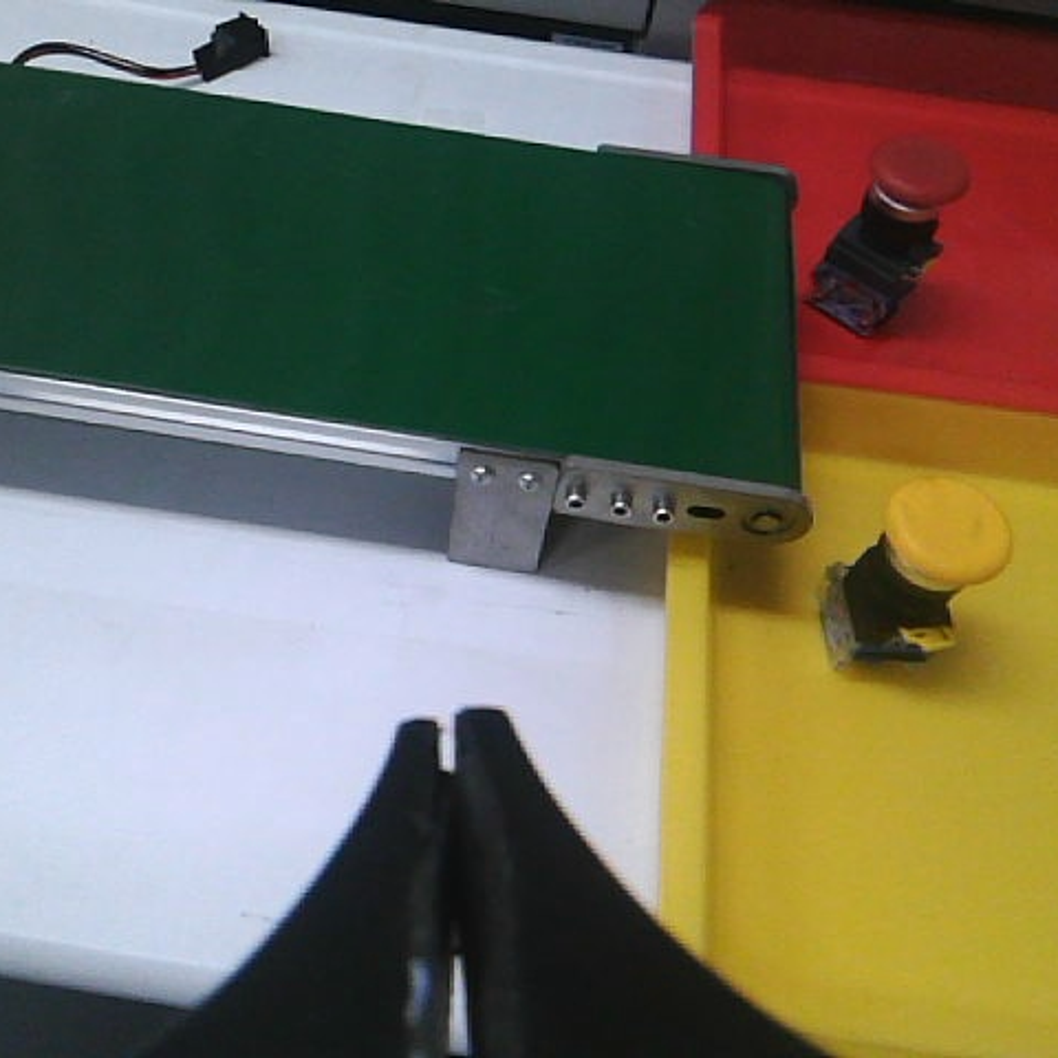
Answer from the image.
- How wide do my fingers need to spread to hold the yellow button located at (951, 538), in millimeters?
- approx. 36 mm
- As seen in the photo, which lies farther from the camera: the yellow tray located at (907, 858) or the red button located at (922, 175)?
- the red button
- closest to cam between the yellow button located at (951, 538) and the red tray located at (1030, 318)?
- the yellow button
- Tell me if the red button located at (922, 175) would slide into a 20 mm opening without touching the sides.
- no
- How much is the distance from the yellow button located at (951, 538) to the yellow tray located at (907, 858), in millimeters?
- approx. 104 mm
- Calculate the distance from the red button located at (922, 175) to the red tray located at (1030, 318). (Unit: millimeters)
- approx. 109 mm
